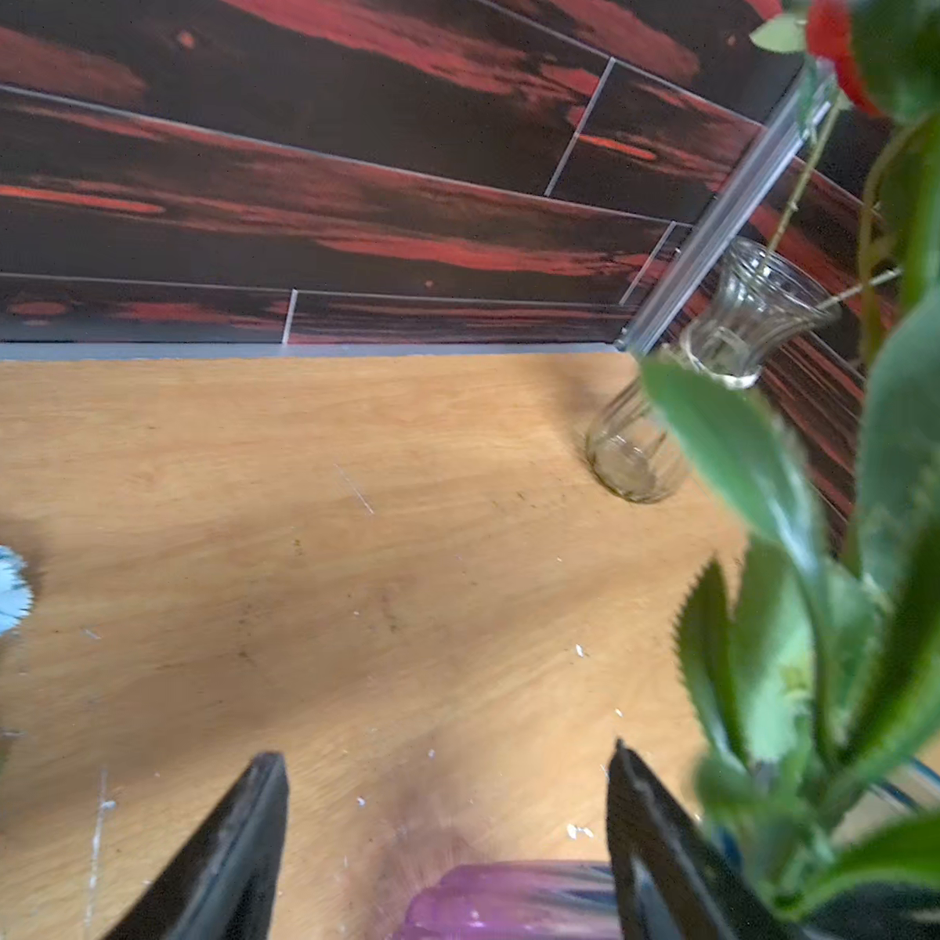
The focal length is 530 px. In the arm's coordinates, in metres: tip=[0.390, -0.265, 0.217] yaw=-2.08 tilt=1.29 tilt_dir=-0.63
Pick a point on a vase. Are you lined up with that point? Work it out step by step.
Vase: at (769, 305)
Spot straight below the gripper: (265, 935)
Error right in the image ≈ 0.274 m
Error up in the image ≈ 0.341 m
Image right, in the arm's axes = (cos(yaw), sin(yaw)) = (cos(-2.08), sin(-2.08)) = (-0.487, -0.873)
Image up, in the arm's axes = (-sin(yaw), cos(yaw)) = (0.873, -0.487)
Move = error right × image right + error up × image up = 0.274 × (-0.487, -0.873) + 0.341 × (0.873, -0.487) = (0.164, -0.405) m
Goal = tip + move = (0.390, -0.265) + (0.164, -0.405) = (0.554, -0.670) m
Length of the move = √(0.164² + (-0.405)²) = 0.437 m
Lined up (within 0.02 m)? 0.437 ≥ 0.02, so no
